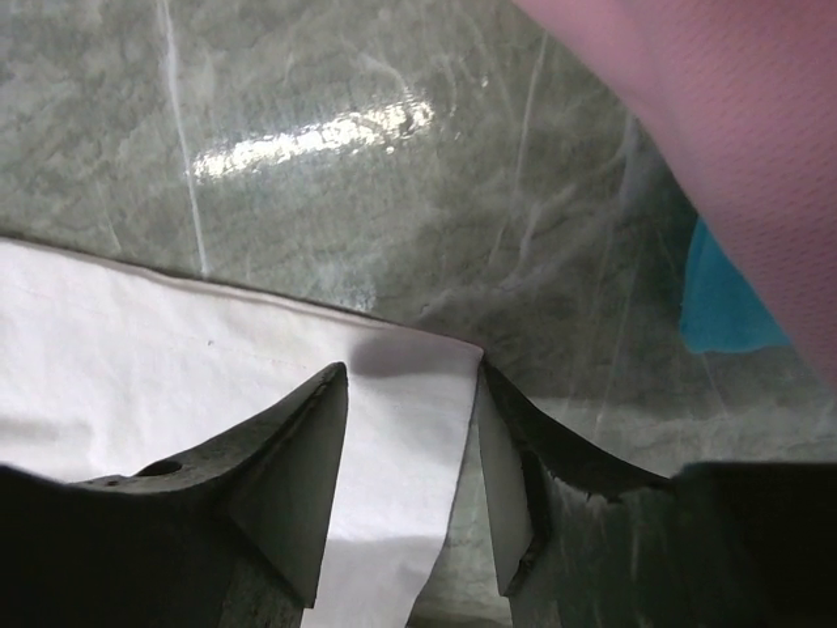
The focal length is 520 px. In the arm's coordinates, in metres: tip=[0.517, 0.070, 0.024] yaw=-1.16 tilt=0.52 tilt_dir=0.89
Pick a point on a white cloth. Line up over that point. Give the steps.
White cloth: at (128, 365)
Spot straight below the gripper: (416, 365)
Offset right in the picture ≈ -0.108 m
Offset up in the picture ≈ -0.016 m
Picture right, in the arm's axes = (cos(yaw), sin(yaw)) = (cos(-1.16), sin(-1.16)) = (0.399, -0.917)
Picture up, in the arm's axes = (-sin(yaw), cos(yaw)) = (0.917, 0.399)
Move = offset right * picture right + offset up * picture up = -0.108 * (0.399, -0.917) + (-0.016) * (0.917, 0.399) = (-0.058, 0.093) m
New position = tip + move = (0.517, 0.070) + (-0.058, 0.093) = (0.459, 0.163) m
Distance to move = sqrt((-0.058)^2 + 0.093^2) = 0.110 m
Lined up before moving (within 0.02 m)? 0.110 >= 0.02, so no
